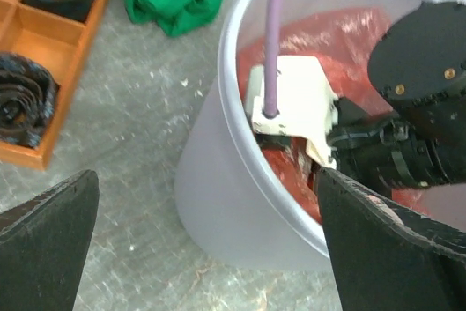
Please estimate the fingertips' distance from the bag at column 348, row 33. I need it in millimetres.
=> roughly 229 mm
